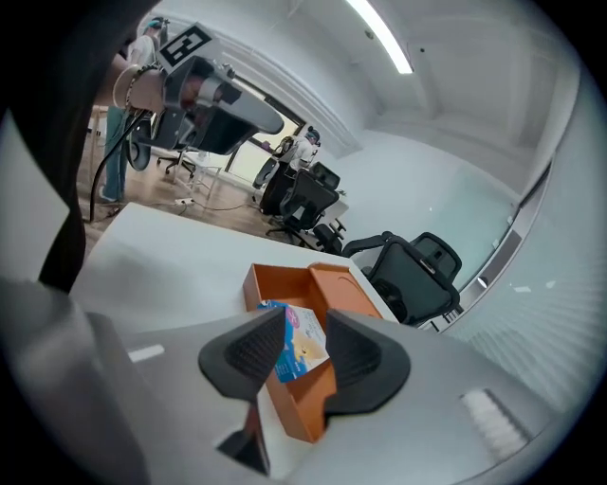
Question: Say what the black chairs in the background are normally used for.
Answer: They are normally used for sitting on, such as when working at a desk.

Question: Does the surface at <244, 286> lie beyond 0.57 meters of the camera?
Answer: No

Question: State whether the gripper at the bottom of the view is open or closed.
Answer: Partly open

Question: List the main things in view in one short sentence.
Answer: There is a white table with an orange box and a small blue and white package, another gripper device held in a hand, black office chairs, and people in the background.

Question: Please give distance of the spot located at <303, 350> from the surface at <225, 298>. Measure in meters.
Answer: 0.16

